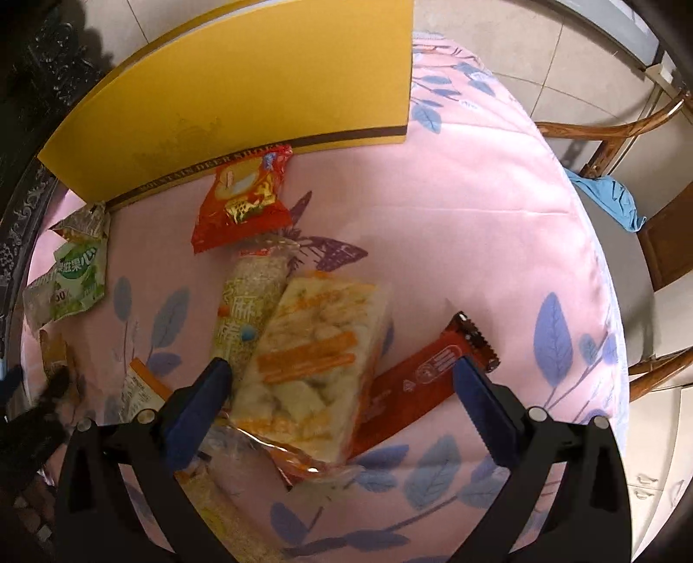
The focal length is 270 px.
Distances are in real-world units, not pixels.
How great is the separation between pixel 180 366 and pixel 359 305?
0.121m

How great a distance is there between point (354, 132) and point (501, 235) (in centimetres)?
12.4

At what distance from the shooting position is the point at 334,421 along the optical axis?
0.087 meters

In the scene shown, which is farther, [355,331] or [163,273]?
[163,273]

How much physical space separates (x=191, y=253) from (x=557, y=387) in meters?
0.255

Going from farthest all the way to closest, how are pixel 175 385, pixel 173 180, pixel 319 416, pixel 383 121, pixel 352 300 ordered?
1. pixel 173 180
2. pixel 383 121
3. pixel 175 385
4. pixel 352 300
5. pixel 319 416

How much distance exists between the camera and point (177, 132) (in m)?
0.141

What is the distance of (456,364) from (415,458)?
56 mm

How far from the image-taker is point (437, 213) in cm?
15.8

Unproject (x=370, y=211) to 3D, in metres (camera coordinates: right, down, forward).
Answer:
(0.017, -0.045, 0.163)

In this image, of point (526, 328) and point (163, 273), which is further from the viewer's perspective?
point (163, 273)

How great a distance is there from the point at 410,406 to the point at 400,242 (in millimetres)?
91

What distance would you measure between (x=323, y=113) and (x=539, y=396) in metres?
0.222

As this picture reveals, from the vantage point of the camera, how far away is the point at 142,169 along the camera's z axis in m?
0.163

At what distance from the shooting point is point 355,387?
0.093 metres

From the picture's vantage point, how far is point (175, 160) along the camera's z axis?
166 millimetres

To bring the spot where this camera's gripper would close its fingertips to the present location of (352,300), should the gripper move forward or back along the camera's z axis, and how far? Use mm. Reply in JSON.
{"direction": "back", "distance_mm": 19}

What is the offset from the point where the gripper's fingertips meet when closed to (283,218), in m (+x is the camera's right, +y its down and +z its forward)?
(-0.034, -0.072, 0.012)

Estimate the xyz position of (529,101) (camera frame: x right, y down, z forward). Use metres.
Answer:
(0.442, -0.433, 0.404)

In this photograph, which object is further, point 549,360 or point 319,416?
point 549,360

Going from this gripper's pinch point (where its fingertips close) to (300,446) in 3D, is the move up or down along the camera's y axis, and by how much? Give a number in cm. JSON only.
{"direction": "down", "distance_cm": 2.2}

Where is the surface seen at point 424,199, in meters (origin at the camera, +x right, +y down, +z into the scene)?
(0.053, -0.055, 0.162)

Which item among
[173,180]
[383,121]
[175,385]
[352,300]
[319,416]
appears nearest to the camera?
[319,416]

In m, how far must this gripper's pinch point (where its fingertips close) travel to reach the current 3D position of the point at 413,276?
0.058

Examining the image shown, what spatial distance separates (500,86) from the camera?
0.211 metres

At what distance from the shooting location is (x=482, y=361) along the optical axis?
0.109 m

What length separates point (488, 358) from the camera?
108mm
